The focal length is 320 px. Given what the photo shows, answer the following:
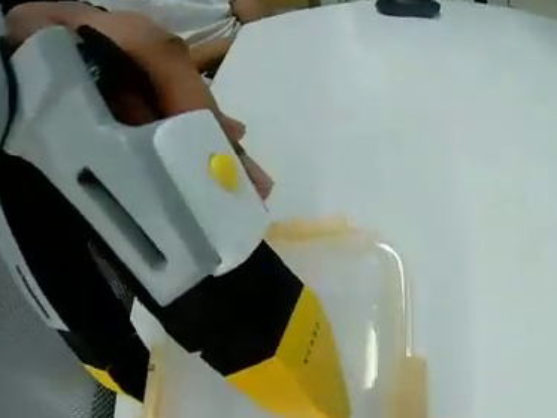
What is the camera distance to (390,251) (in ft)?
0.647

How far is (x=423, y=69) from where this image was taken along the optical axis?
29.9 centimetres

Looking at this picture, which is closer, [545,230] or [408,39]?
[545,230]

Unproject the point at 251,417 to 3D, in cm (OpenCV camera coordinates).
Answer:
(-1.8, 12.7, 16.3)

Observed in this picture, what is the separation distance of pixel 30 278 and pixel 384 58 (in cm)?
37.7

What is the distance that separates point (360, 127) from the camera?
26.9 cm

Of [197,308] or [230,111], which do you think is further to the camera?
[230,111]

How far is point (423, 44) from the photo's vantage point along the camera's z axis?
0.330 meters

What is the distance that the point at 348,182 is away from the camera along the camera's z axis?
0.239 meters

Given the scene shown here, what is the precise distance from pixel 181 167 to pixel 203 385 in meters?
0.183

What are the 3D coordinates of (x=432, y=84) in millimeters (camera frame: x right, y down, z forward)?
(154, -136, 281)

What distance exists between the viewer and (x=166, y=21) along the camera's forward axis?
2.034 ft

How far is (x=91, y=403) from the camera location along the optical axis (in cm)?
19.6

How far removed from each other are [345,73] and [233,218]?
31.9 centimetres

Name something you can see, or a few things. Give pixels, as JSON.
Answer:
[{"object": "mouse", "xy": [409, 2]}]

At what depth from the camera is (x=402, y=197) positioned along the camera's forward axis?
0.217 m

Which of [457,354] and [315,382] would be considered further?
[457,354]

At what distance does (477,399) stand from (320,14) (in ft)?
1.798
